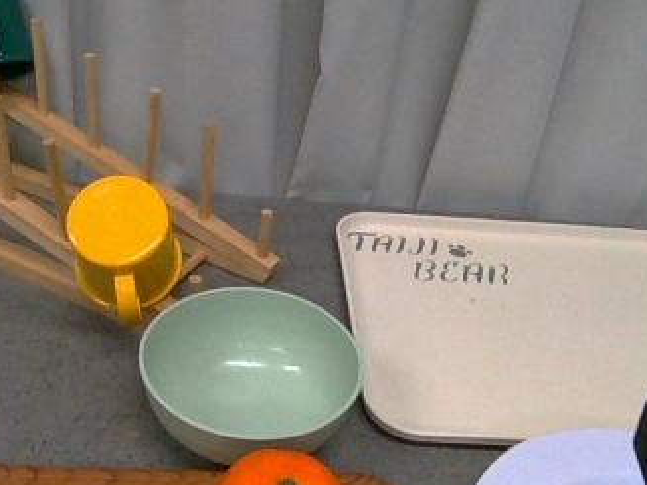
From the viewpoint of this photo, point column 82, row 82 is 70.1 cm away.
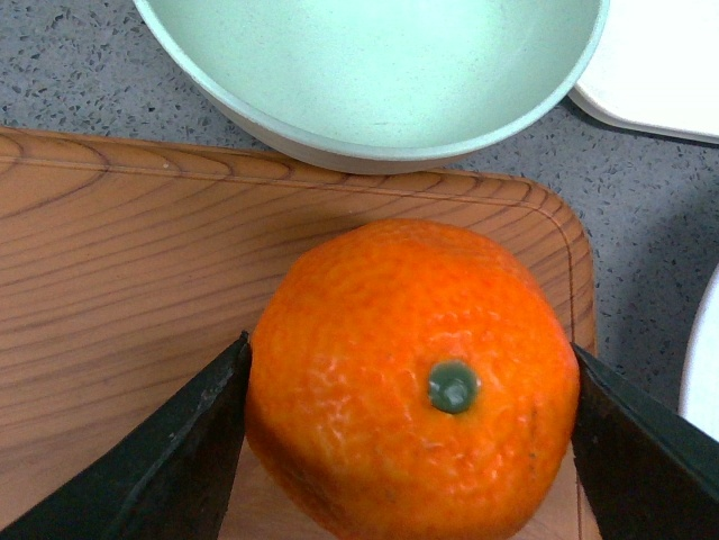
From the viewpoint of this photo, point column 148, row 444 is 6.7 cm away.
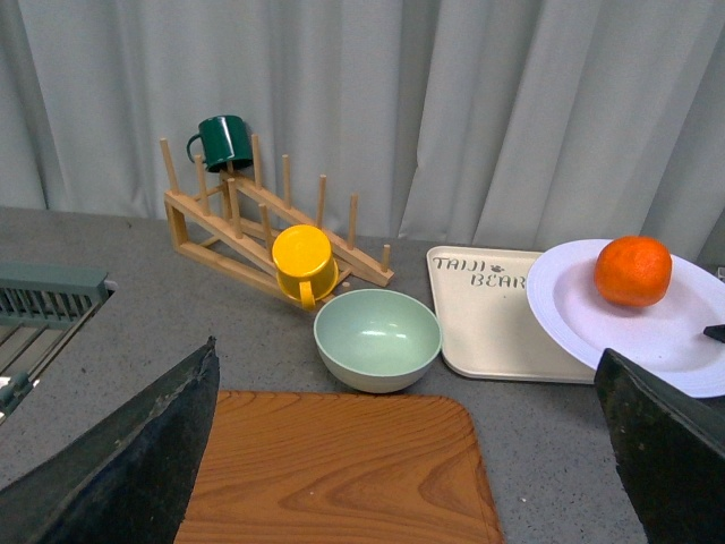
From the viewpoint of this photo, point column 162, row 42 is 62.0 cm away.
